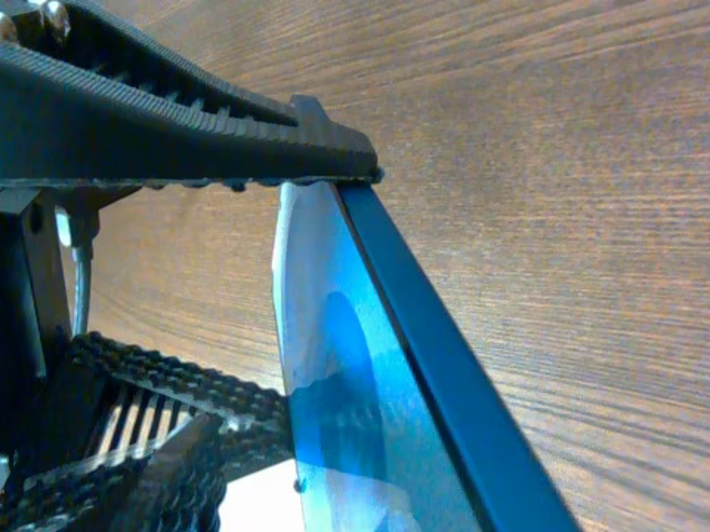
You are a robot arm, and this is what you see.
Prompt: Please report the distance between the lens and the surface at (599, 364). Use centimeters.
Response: The surface at (599, 364) sits about 18.9 centimeters away.

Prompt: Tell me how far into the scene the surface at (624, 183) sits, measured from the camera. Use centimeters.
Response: It's roughly 18.1 centimeters from the lens.

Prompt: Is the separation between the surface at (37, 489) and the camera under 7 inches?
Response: yes

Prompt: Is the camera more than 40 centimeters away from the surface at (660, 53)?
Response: no

